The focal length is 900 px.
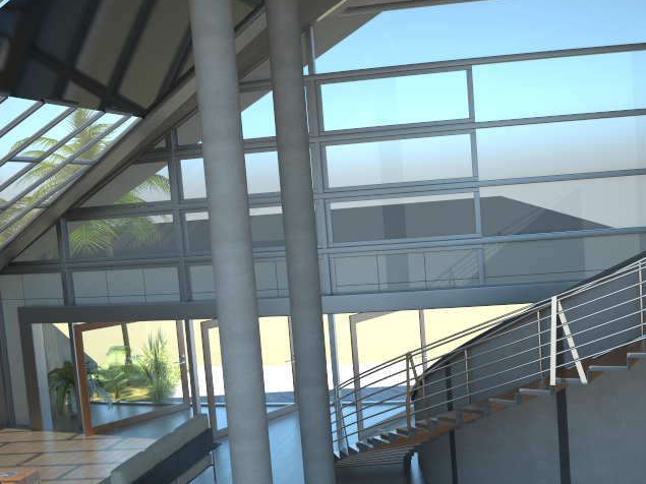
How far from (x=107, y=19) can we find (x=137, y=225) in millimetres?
5967

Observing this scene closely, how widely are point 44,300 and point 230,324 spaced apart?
929 centimetres

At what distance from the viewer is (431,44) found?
46.0 feet

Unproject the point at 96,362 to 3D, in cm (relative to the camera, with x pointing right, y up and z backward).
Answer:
(-399, -213, -1592)

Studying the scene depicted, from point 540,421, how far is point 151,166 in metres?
8.49

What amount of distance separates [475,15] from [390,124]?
6.81ft

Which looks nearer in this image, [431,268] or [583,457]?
[583,457]

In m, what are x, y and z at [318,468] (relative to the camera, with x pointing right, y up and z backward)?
(-0.05, -2.69, -10.60)

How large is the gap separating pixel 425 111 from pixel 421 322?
383cm

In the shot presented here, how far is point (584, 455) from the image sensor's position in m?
9.23

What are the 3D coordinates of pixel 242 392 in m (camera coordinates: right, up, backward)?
(-0.74, -1.39, -8.29)

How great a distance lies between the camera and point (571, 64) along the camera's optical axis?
1370 centimetres

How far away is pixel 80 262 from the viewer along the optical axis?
52.6 feet

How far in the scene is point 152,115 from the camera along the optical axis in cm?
1367

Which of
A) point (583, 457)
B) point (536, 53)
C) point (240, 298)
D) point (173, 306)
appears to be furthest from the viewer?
point (173, 306)

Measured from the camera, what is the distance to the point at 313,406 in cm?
1057

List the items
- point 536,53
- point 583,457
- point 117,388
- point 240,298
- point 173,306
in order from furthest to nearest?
point 117,388 → point 173,306 → point 536,53 → point 583,457 → point 240,298

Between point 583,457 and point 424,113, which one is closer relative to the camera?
point 583,457

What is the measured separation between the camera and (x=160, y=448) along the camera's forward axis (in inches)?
438

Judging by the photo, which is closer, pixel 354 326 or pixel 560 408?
pixel 560 408

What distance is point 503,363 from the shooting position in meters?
9.88

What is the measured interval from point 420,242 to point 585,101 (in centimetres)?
329

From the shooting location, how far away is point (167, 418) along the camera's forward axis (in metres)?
16.6
